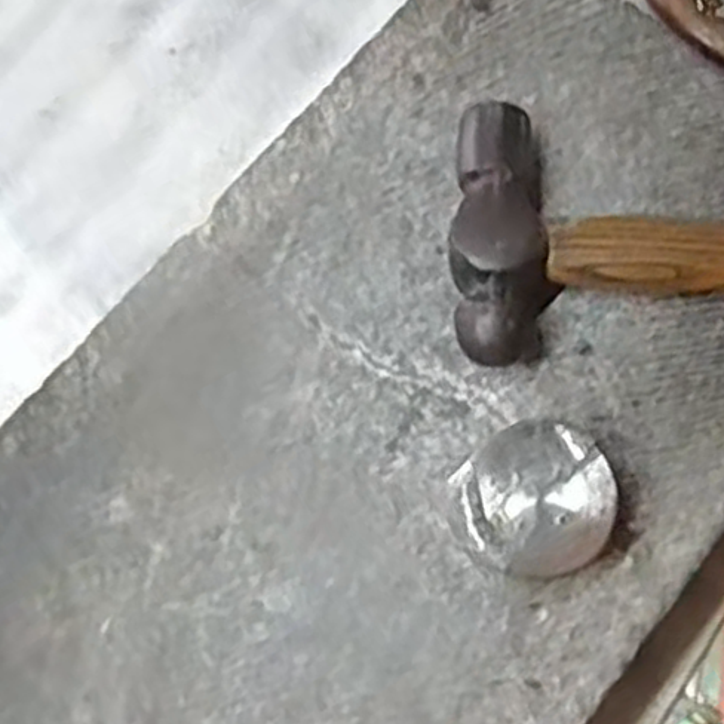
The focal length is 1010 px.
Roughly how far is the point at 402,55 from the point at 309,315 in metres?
0.08

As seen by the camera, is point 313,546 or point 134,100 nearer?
point 313,546

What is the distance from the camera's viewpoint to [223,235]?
26.6 centimetres

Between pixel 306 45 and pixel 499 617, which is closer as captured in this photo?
pixel 499 617

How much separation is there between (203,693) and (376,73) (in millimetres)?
161

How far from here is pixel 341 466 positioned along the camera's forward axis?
247 mm

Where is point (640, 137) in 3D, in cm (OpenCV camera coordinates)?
(7.4, -6.0, 25.9)

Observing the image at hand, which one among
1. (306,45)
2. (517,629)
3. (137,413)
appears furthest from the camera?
(306,45)

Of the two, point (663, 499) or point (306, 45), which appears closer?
point (663, 499)

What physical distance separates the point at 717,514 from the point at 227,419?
0.396ft

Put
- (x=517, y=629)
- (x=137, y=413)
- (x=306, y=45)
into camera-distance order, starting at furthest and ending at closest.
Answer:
(x=306, y=45)
(x=137, y=413)
(x=517, y=629)

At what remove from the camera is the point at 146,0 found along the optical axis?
356 mm

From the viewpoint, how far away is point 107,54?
35.2cm

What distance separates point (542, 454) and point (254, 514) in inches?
2.80

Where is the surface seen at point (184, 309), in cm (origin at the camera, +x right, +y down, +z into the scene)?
(-4.3, -1.3, 26.2)

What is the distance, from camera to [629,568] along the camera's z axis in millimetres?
232

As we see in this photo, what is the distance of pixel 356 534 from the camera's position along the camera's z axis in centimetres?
24.3

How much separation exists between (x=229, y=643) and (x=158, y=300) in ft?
0.28

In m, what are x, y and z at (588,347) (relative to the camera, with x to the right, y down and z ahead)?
(0.057, -0.003, 0.247)

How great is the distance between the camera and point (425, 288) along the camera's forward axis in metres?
0.26

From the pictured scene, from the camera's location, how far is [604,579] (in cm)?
23.3

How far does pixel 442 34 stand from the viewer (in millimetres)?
274

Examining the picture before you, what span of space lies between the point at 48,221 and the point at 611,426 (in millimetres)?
194
